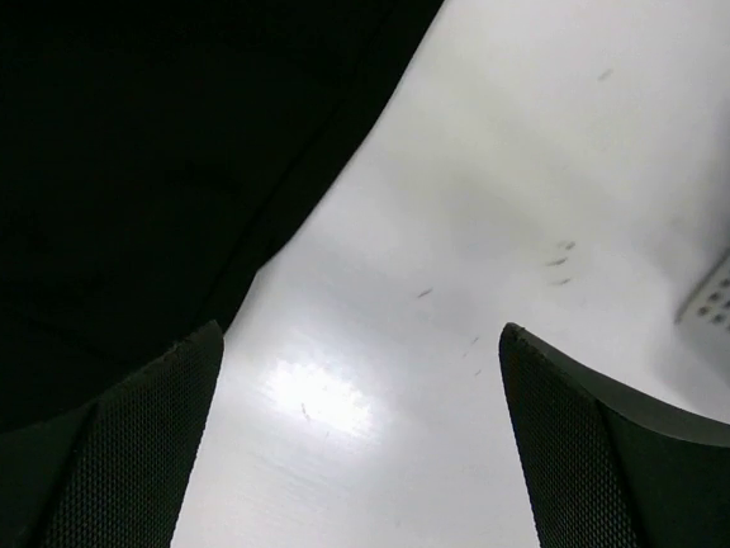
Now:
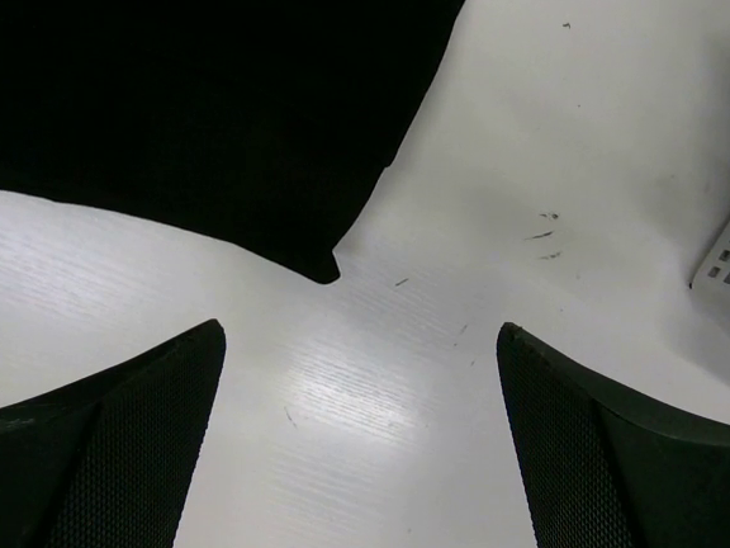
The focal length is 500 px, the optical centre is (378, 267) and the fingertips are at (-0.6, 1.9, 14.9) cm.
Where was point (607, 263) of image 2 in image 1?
[608, 293]
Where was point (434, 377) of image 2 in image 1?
[443, 383]
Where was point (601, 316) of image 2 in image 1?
[597, 341]
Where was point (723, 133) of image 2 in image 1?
[724, 189]
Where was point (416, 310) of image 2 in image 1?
[431, 321]
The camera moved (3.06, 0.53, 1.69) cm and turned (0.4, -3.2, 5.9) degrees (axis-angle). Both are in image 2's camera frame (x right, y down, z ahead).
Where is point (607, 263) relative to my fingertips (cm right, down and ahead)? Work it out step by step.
Match in image 1: (608, 293)
Lens distortion: small
Corrected for the turn = (608, 293) rotated by (-0.4, 3.2, -5.9) degrees = (644, 271)
Shift in x = 644 - 607 = 37 px
Pixels from centre = 644 - 378 = 266 px
Depth = (focal length * move right - pixels from centre * move ahead) / shift = (500 * 3.06 - 266 * 1.69) / 37 = (1530 - 449.54) / 37 = 1080.46 / 37 = 29.2 cm
Right of the camera = (x - centre x) * depth / focal length = (607 - 378) * 29.2 / 500 = 13.4 cm
Down from the camera = (y - centre y) * depth / focal length = (263 - 267) * 29.2 / 500 = -0.2 cm
From the fingertips = (right, down, depth) - fingertips = (13.4, -0.2, 29.2) - (-0.6, 1.9, 14.9) = (14.0, -2.1, 14.3) cm
Between the fingers? no
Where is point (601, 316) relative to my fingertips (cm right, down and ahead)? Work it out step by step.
Match in image 1: (597, 341)
Lens distortion: small
Corrected for the turn = (597, 341) rotated by (-0.4, 3.2, -5.9) degrees = (638, 322)
Shift in x = 638 - 601 = 37 px
Pixels from centre = 638 - 378 = 260 px
Depth = (focal length * move right - pixels from centre * move ahead) / shift = (500 * 3.06 - 260 * 1.69) / 37 = (1530 - 439.4) / 37 = 1090.6 / 37 = 29.5 cm
Right of the camera = (x - centre x) * depth / focal length = (601 - 378) * 29.5 / 500 = 13.2 cm
Down from the camera = (y - centre y) * depth / focal length = (316 - 267) * 29.5 / 500 = 2.9 cm
From the fingertips = (right, down, depth) - fingertips = (13.2, 2.9, 29.5) - (-0.6, 1.9, 14.9) = (13.8, 1.0, 14.6) cm
Between the fingers? no
